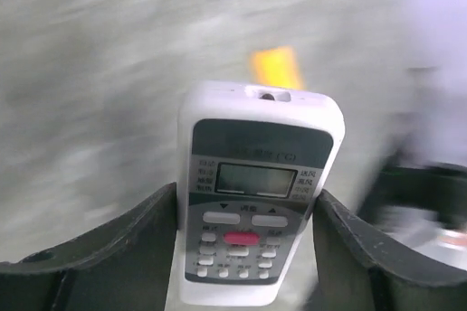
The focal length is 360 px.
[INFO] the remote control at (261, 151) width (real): 5.1 cm.
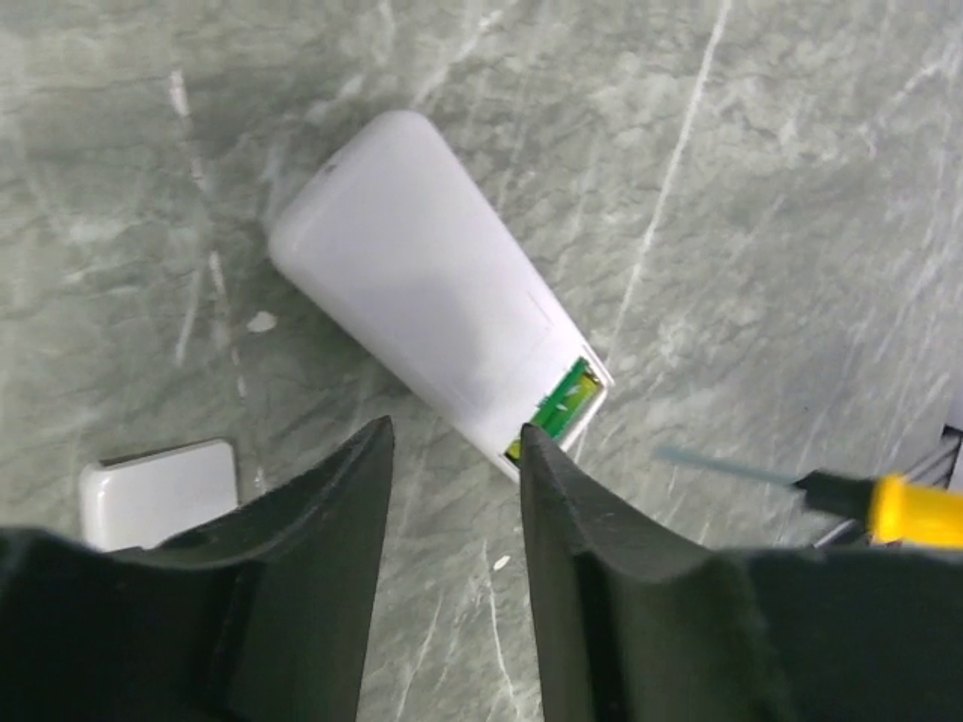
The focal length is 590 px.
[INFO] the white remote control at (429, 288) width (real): 5.3 cm.
